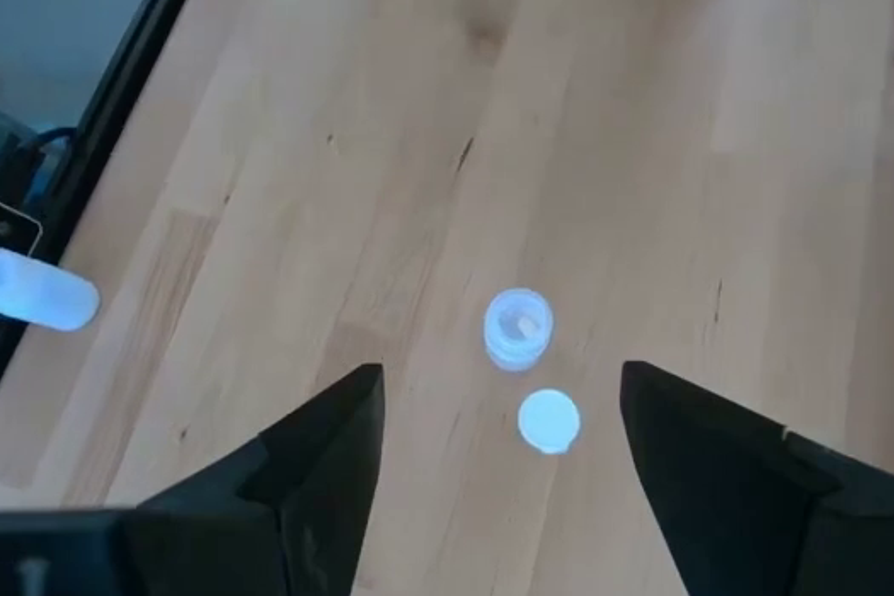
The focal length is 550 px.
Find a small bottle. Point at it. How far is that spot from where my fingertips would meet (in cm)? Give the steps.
Where the fingertips would meet: pixel (515, 385), depth ~ 10.9 cm
Small bottle: pixel (11, 283), depth ~ 28.5 cm
Forward = object depth - fingertip depth = 28.5 - 10.9 = 17.6 cm
Right of the fingertips ~ -24.6 cm
Down from the fingertips ~ -2.3 cm
Straight-line distance = sqrt(forward**2 + right**2 + down**2) = sqrt(17.6**2 + (-24.6)**2 + (-2.3)**2) = 30.3 cm
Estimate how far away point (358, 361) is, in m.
0.316
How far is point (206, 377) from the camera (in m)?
0.321
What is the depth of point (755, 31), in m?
0.354
